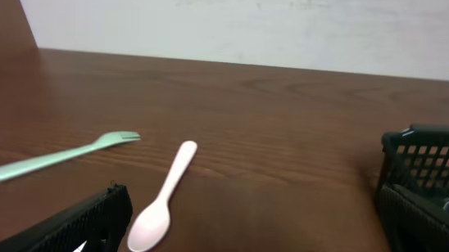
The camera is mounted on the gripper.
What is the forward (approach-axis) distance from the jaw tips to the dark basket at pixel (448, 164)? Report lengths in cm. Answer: about 16.3 cm
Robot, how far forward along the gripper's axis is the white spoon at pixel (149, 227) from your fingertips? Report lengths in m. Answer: about 0.108 m
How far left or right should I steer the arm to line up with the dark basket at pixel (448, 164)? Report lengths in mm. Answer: right 220 mm
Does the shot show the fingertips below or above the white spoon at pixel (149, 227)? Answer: above
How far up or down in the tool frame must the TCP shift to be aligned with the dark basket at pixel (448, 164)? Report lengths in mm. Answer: down 116 mm
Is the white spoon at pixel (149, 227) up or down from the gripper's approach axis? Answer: down
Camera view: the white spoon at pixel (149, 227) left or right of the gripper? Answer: left
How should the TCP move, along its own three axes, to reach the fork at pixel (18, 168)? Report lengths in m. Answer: left 0.272 m, down 0.131 m, forward 0.173 m
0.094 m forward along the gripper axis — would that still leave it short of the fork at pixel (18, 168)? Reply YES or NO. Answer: YES
